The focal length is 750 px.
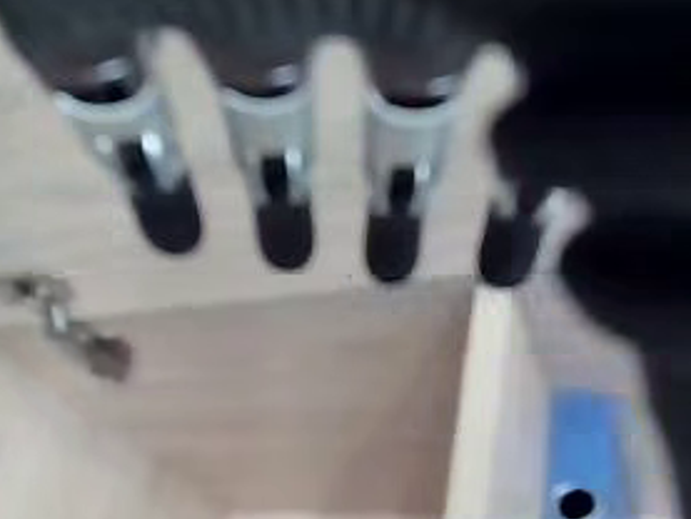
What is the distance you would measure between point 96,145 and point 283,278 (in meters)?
0.30

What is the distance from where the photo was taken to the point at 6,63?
14.36 inches

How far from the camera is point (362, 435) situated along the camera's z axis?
556mm

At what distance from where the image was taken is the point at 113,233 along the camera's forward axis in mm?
425

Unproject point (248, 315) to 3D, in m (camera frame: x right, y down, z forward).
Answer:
(-0.058, 0.033, 0.453)

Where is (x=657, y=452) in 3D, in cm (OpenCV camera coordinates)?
(21.4, 13.0, 49.3)

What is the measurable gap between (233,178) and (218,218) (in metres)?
0.03

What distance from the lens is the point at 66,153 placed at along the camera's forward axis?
1.288 ft

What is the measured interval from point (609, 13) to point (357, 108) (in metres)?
0.28

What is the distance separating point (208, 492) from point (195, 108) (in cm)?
48.0

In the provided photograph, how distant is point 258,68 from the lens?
0.09 metres

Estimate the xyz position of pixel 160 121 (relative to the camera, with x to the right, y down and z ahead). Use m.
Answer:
(-0.026, -0.019, 0.115)

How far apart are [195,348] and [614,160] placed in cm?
46.2

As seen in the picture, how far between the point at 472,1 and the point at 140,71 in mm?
55

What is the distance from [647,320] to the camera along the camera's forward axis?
5.7 cm

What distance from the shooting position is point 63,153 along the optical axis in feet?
1.29

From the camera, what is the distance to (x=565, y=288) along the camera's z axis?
6.7cm

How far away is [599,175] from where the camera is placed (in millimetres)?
57
